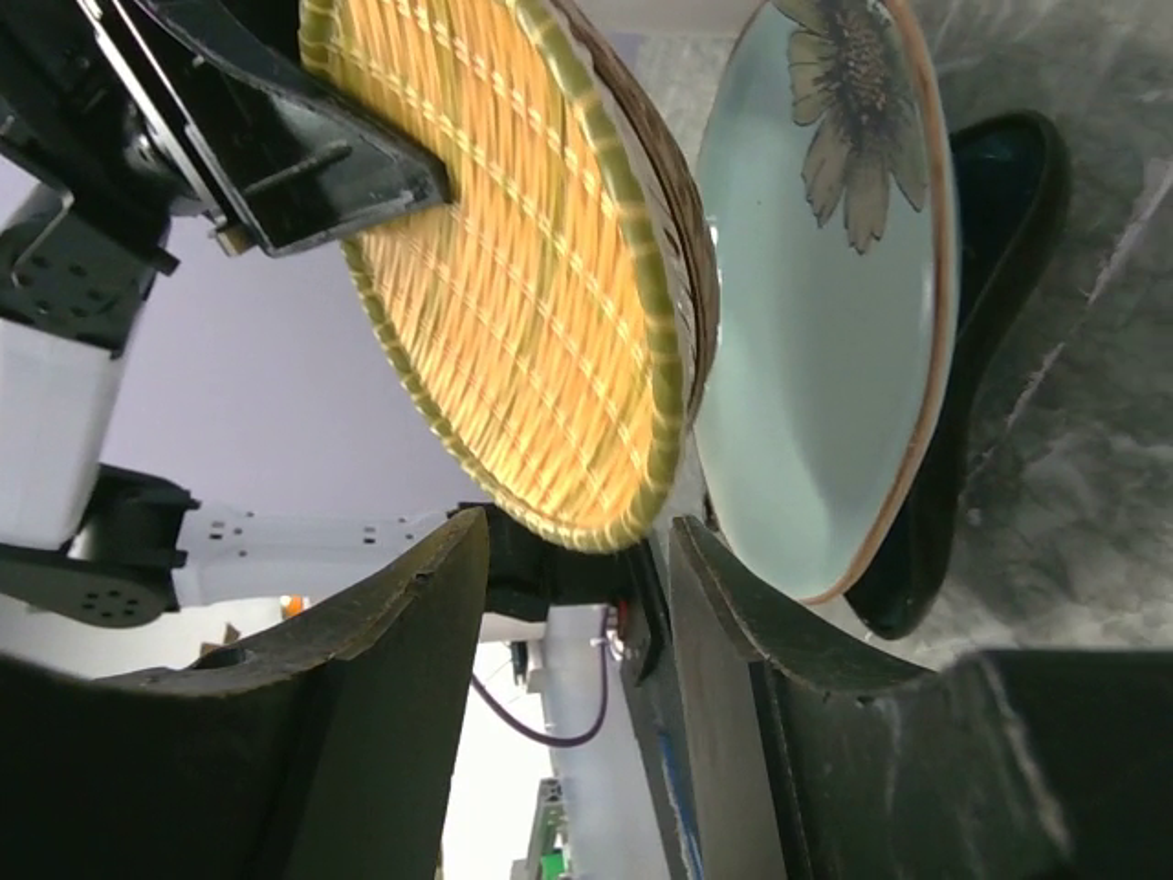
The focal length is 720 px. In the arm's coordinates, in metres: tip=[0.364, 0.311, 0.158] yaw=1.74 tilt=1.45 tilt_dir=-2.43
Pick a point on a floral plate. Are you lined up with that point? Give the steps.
Floral plate: at (825, 173)
Spot straight below the gripper: (1131, 527)
Gap right in the image ≈ -0.048 m
Gap up in the image ≈ 0.113 m
Image right, in the arm's axes = (cos(yaw), sin(yaw)) = (cos(1.74), sin(1.74)) = (-0.168, 0.986)
Image up, in the arm's axes = (-sin(yaw), cos(yaw)) = (-0.986, -0.168)
Move = gap right × image right + gap up × image up = -0.048 × (-0.168, 0.986) + 0.113 × (-0.986, -0.168) = (-0.103, -0.066) m
Target = tip + move = (0.364, 0.311) + (-0.103, -0.066) = (0.261, 0.245) m
Distance to move = √((-0.103)² + (-0.066)²) = 0.122 m
Lined up (within 0.02 m)? 0.122 ≥ 0.02, so no
